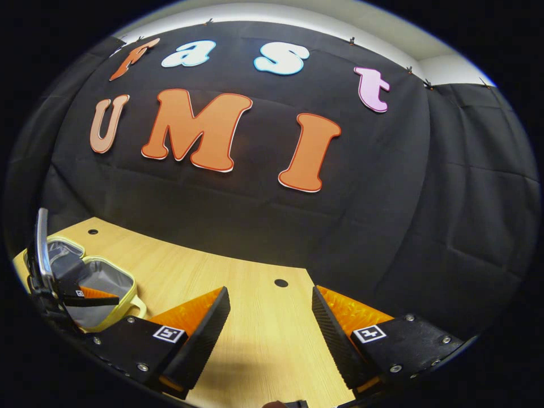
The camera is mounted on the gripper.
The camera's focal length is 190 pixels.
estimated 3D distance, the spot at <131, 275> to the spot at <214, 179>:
42.6 centimetres
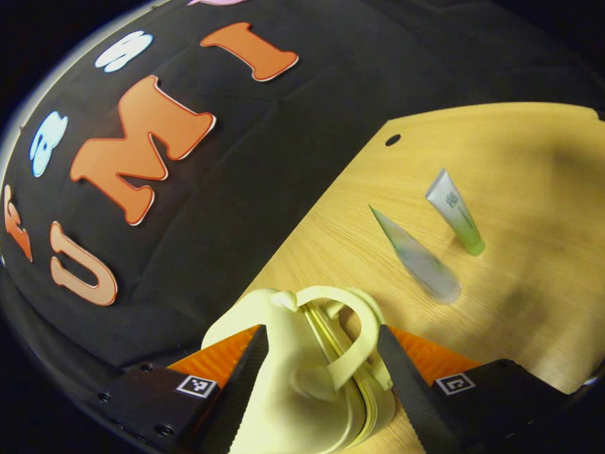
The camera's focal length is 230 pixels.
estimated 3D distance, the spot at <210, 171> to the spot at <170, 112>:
20.3 centimetres
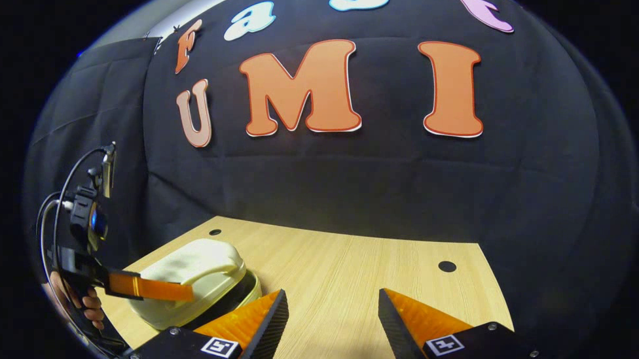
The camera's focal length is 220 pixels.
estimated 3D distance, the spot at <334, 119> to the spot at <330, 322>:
53.8 centimetres
